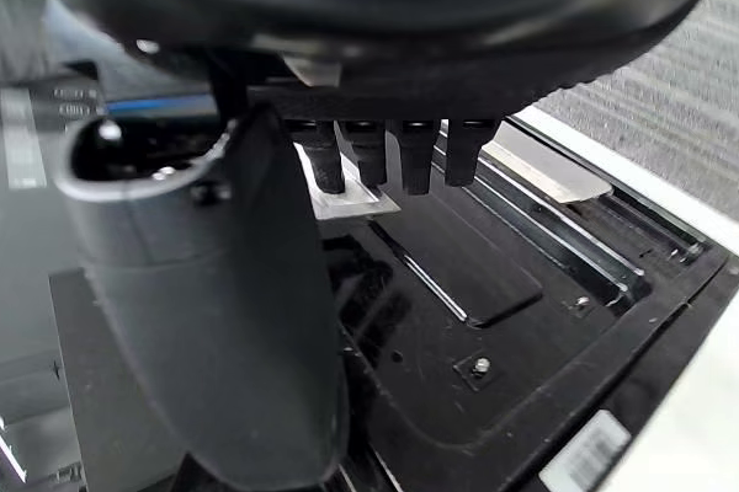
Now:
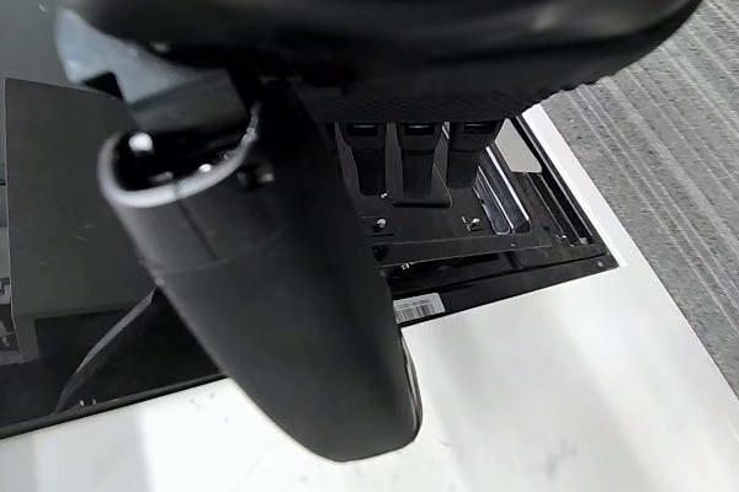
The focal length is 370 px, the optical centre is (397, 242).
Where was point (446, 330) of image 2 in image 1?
[649, 472]
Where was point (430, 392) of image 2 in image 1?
out of view
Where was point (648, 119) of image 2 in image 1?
[697, 93]
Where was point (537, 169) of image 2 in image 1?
[604, 189]
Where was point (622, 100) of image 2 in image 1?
[656, 84]
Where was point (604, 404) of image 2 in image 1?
out of view
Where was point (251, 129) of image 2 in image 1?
on the gripper
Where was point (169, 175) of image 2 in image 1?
on the gripper
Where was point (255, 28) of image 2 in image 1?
on the gripper
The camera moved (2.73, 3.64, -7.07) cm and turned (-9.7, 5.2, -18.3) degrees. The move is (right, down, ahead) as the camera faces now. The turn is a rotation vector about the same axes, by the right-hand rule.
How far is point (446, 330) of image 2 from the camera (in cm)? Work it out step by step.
Match in image 1: (649, 472)
Lens distortion: small
Without the rotation = (649, 472) rotated by (9.7, -5.2, 18.3) degrees = (520, 437)
Shift in y = 437 - 330 = 107 px
Pixels from centre = 437 - 242 = 195 px
Depth = (focal length * move down - pixels from centre * move ahead) / shift = (370 * 3.64 - 195 * (-7.07)) / 107 = (1346.8 - (-1378.65)) / 107 = 2725.45 / 107 = 25.5 cm
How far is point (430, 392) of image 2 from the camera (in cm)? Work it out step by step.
Match in image 1: out of view, so can't triangulate
Depth: about 21.3 cm
